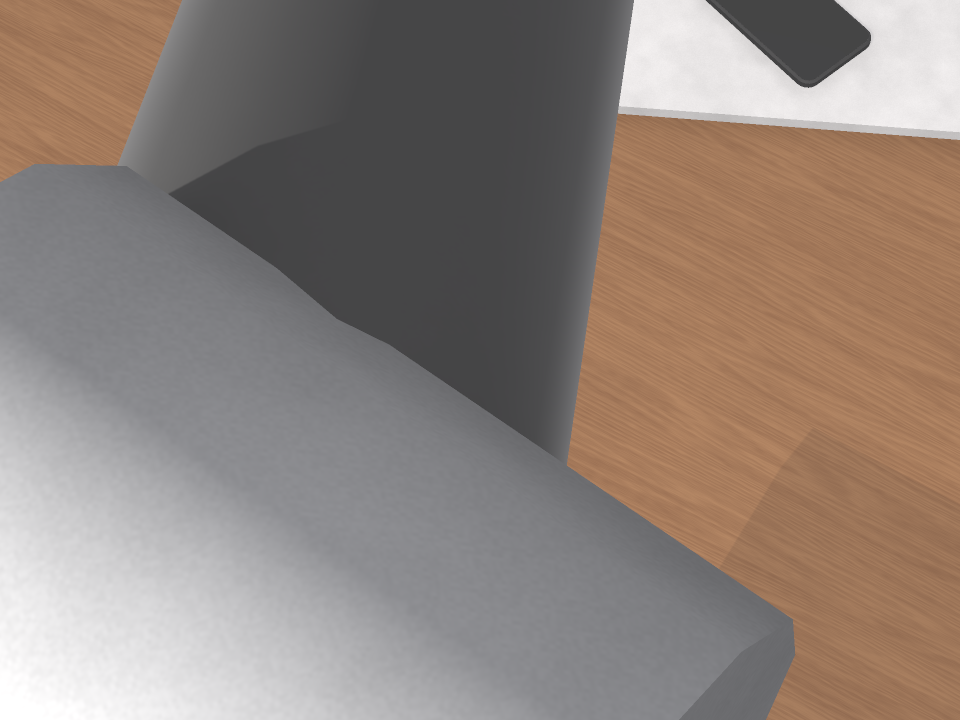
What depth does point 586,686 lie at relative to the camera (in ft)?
0.725

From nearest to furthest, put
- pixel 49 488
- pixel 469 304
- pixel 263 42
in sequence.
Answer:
pixel 49 488, pixel 469 304, pixel 263 42

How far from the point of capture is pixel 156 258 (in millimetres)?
251

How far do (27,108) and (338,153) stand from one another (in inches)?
58.81

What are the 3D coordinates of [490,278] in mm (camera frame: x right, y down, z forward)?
(1, -10, 280)

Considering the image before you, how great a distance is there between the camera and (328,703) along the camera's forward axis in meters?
0.219

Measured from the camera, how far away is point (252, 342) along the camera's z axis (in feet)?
0.803

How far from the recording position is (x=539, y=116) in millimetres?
308

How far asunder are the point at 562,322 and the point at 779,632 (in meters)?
0.063

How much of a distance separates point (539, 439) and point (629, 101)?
4.819 ft

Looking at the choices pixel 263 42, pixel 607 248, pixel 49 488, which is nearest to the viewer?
pixel 49 488

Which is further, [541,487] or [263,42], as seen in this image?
[263,42]

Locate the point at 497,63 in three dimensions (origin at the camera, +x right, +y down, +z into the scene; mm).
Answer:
(2, -38, 307)

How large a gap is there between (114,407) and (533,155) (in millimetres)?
87

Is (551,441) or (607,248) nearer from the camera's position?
(551,441)

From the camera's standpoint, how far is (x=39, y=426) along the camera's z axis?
9.15 inches

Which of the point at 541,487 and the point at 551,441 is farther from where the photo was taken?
the point at 551,441

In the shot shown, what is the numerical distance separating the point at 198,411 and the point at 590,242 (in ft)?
0.310

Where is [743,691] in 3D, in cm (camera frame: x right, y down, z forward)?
(2.7, 3.4, 24.7)

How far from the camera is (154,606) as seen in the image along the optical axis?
8.80 inches

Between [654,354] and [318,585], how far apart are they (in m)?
1.420

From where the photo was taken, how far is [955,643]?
1535 mm

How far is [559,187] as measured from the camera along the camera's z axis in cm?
30.5
